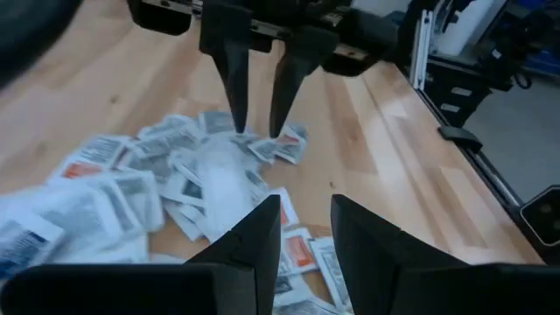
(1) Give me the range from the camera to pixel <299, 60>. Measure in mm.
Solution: 206
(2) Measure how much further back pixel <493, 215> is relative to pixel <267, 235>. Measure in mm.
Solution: 217
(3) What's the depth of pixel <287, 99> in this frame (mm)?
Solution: 208
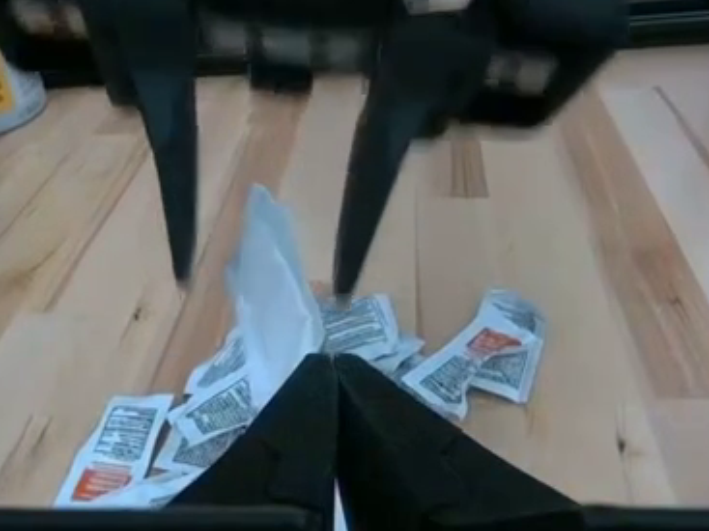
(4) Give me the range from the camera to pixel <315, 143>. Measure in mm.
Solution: 461
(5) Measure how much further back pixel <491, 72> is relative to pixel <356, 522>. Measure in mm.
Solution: 110
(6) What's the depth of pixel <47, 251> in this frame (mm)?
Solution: 376
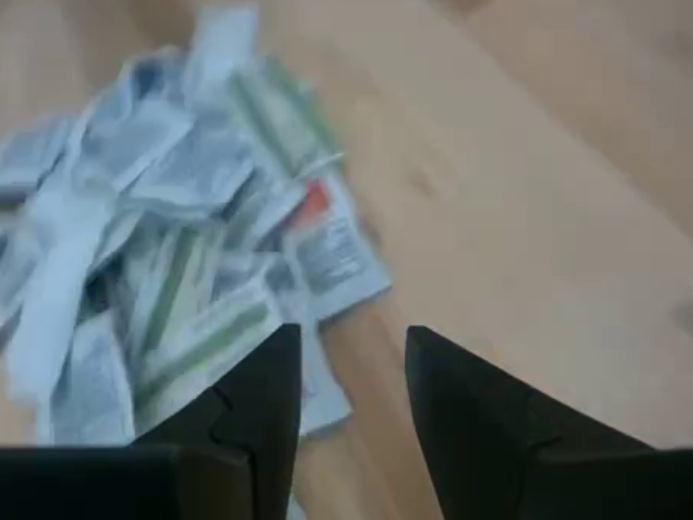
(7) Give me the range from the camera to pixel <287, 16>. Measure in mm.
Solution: 263
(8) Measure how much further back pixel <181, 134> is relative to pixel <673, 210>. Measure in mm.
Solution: 60
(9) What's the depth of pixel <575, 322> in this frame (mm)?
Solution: 159
